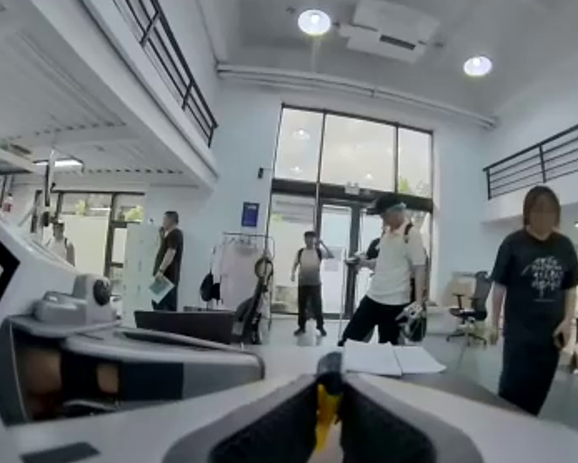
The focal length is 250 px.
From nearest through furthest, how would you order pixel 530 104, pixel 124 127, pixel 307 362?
pixel 307 362, pixel 124 127, pixel 530 104

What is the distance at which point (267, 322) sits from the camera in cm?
401.4

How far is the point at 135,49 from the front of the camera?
5.483 feet

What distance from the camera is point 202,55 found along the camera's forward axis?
11.965 ft

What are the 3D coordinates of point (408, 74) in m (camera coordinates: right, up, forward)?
(2.394, 3.393, 4.459)

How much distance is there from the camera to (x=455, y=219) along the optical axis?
173.67 inches

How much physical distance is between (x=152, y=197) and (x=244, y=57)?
10.555 feet

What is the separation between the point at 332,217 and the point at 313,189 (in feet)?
2.057

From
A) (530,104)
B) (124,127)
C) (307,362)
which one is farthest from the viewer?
(530,104)

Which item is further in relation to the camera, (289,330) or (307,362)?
(289,330)

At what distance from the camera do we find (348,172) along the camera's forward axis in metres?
4.702

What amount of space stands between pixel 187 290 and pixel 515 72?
7.616 m

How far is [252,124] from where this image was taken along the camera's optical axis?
181.43 inches

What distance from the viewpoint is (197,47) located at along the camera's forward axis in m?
3.415

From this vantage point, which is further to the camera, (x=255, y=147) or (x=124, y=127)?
(x=255, y=147)

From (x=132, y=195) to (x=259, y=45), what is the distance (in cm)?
383.9

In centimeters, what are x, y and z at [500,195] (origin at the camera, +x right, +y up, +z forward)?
(418.7, 79.4, 394.3)

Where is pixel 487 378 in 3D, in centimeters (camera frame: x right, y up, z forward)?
(202.8, -156.1, 187.0)

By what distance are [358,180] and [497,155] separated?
3.225m

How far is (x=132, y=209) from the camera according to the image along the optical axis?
4645 millimetres

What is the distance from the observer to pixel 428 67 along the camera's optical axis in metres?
4.316

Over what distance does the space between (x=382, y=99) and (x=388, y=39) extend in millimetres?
1667
